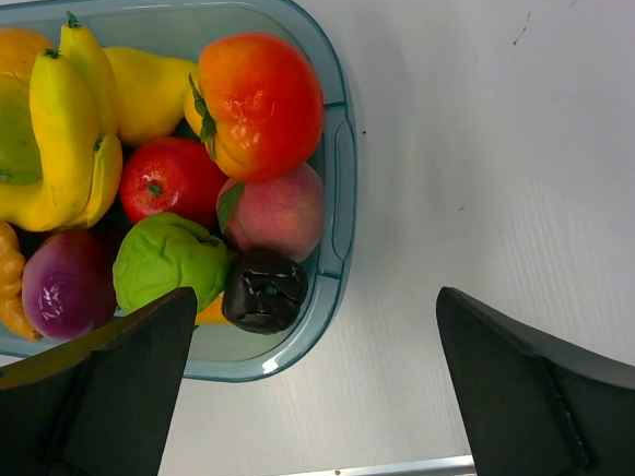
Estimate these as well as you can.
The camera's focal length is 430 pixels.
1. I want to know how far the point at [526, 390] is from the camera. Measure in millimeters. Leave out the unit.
86
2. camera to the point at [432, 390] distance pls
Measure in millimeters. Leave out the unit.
328
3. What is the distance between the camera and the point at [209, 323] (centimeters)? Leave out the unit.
32.2
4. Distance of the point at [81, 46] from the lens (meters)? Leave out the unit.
0.229
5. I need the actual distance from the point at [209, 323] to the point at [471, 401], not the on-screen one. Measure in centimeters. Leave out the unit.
24.0
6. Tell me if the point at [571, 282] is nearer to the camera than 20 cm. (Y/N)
N
